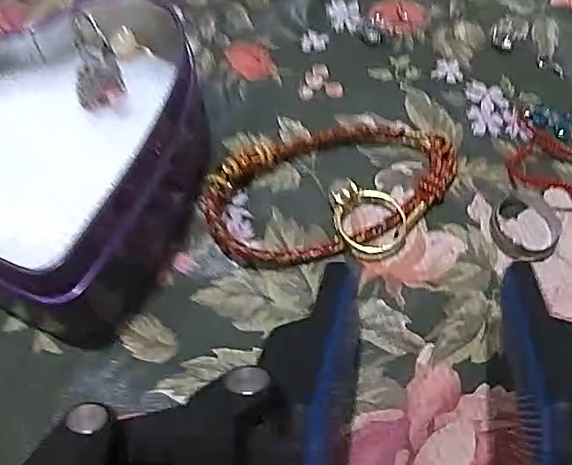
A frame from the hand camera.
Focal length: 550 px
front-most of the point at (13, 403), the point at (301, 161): the point at (13, 403)
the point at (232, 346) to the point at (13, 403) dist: 64 millimeters
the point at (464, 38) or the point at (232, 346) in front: the point at (232, 346)
